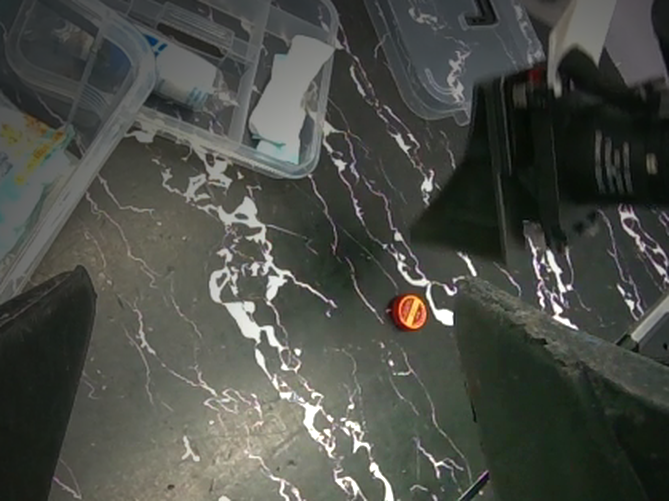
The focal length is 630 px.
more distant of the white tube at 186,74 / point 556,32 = white tube at 186,74
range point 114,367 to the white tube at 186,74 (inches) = 7.1
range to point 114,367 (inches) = 13.5
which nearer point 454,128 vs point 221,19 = point 221,19
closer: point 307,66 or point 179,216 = point 179,216
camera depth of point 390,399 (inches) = 17.1
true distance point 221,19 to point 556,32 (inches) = 9.2
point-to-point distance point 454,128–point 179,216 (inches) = 10.2
